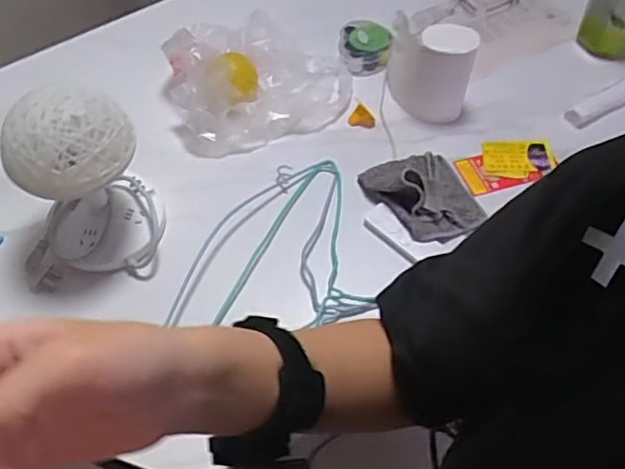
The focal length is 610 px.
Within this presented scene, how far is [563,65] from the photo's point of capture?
1.158 meters

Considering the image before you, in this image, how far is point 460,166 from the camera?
915mm

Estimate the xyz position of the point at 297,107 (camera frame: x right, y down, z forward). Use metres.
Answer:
(-0.022, -0.194, 0.927)

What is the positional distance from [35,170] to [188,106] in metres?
0.306

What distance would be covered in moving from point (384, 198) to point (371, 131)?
163 mm

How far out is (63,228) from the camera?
74.4cm

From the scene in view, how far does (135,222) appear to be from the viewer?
2.523 feet

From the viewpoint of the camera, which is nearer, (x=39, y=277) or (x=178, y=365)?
(x=178, y=365)

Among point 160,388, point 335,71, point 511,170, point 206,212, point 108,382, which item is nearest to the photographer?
point 108,382

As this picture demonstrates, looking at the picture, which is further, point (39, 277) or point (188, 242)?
point (188, 242)

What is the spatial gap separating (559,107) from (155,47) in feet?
2.459

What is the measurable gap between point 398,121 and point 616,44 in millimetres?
509

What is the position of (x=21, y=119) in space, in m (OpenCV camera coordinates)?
(-0.296, -0.117, 0.616)

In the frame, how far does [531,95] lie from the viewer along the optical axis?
1.098 m

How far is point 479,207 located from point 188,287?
1.374 ft

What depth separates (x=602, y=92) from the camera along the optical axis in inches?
42.19

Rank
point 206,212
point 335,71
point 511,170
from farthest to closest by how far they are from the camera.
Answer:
point 335,71 → point 511,170 → point 206,212

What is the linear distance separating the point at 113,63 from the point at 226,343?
35.34 inches

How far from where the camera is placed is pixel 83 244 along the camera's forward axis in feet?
2.442

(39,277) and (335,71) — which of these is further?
(335,71)

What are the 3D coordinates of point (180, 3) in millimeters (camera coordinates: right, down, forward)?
(-247, -433, 1136)

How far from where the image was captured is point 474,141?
95.6 cm

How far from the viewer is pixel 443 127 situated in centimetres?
97.3
